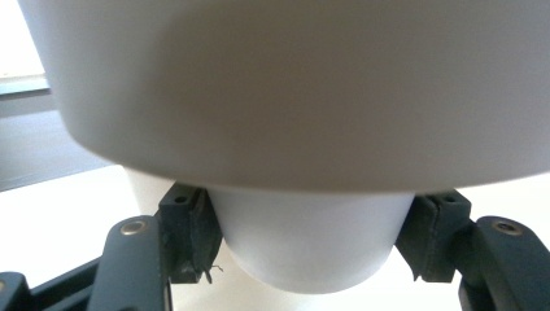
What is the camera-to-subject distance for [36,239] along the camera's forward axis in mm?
310

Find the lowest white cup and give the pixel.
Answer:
(311, 258)

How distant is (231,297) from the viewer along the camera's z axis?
208 millimetres

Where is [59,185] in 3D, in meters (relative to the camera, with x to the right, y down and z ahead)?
(-0.336, 0.049, 0.436)

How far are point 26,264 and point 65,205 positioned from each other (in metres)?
0.121

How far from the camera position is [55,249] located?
0.947ft

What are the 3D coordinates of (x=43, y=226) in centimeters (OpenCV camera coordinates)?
(-27.6, 8.5, 33.4)

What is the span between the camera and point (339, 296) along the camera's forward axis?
0.203m

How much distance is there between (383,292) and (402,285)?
0.054 ft

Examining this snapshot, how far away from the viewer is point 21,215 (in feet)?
1.187

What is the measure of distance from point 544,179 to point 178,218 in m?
0.435

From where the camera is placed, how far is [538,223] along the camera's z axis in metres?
0.263

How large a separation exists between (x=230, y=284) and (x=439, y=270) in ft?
0.582

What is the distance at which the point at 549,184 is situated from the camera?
322 millimetres

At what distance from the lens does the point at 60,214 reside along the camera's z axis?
356 mm
